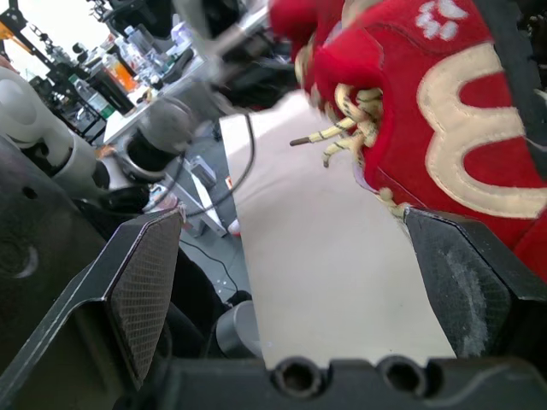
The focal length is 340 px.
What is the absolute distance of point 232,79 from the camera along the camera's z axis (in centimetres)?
28.6

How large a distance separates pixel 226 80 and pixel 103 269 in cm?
25.3

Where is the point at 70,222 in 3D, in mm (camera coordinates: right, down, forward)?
(-159, 13, 263)

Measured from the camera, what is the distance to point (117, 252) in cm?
7.0

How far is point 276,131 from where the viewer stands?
536mm

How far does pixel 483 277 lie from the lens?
2.59 inches

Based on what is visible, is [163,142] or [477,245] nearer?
[477,245]

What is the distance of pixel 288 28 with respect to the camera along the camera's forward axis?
19.6 cm

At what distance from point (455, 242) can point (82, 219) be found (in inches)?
11.31

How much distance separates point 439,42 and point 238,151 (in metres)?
0.473

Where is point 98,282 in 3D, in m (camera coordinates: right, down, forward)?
(-0.032, 0.014, 0.063)

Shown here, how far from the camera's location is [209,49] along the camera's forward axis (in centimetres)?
27.6

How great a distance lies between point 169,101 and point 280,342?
0.265 meters

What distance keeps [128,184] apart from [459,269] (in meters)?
0.385

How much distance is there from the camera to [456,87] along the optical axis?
0.111 meters

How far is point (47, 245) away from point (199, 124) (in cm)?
19.5

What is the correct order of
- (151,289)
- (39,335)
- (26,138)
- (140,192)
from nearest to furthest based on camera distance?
(39,335) < (151,289) < (26,138) < (140,192)

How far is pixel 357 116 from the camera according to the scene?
0.449 ft

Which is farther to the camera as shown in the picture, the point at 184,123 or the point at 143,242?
the point at 184,123

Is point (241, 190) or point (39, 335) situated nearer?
point (39, 335)

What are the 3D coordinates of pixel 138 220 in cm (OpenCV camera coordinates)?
(-3.3, 0.4, 8.4)

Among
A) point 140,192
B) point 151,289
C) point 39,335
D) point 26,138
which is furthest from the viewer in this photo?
point 140,192

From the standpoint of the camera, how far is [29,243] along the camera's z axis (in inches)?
8.76
